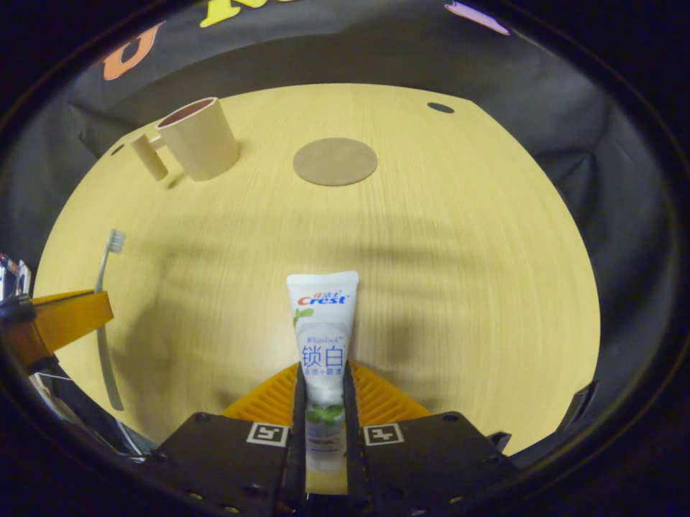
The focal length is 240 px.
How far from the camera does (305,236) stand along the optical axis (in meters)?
0.189

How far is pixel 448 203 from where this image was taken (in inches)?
8.11

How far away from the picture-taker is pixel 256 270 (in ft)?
0.577

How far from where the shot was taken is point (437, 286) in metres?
0.169

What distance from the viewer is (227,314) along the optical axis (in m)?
0.159

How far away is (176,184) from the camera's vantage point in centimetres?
22.8

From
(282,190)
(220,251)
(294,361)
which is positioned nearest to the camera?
(294,361)

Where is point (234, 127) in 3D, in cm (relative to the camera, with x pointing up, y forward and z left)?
(24.2, 28.2, 17.1)

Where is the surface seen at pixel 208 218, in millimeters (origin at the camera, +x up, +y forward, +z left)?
(47, 200, 137)

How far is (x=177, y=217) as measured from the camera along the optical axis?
0.664ft

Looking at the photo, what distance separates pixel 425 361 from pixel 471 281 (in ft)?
0.269

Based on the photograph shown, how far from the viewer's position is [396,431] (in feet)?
0.196

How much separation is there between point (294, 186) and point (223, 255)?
10.2 cm

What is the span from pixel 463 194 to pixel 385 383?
212 mm

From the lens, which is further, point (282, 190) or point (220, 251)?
point (282, 190)

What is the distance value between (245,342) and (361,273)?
10.7 centimetres

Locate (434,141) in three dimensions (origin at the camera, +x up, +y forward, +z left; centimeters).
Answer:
(17.6, 25.5, -12.2)

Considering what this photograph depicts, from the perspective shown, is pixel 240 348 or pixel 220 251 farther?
pixel 220 251

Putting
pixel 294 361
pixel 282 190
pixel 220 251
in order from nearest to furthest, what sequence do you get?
pixel 294 361, pixel 220 251, pixel 282 190

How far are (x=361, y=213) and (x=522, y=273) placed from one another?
0.169 metres

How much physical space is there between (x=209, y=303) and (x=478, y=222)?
0.257 metres

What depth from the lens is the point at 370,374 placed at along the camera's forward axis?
120 mm

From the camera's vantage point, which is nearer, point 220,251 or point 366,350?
point 366,350
